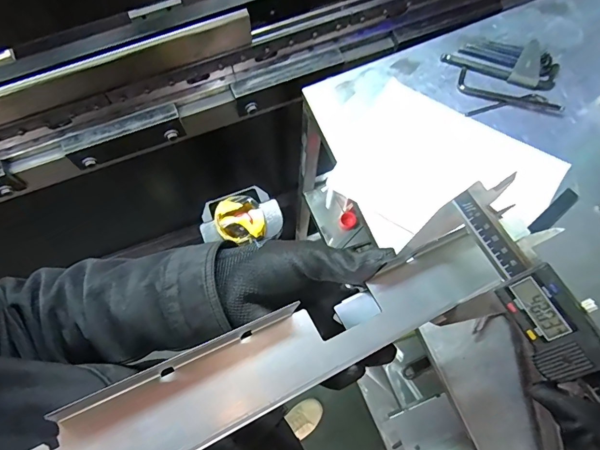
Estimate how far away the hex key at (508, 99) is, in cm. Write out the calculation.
Opposite edges: (458, 76), (560, 112)
Actual size ≈ 16.9 cm
Size in pixels = sqrt((560 - 458)^2 + (112 - 76)^2) = 108 px
Focal length ≈ 390 px
Depth = focal length * actual size / size in pixels = 390 * 16.9 / 108 = 61.0 cm
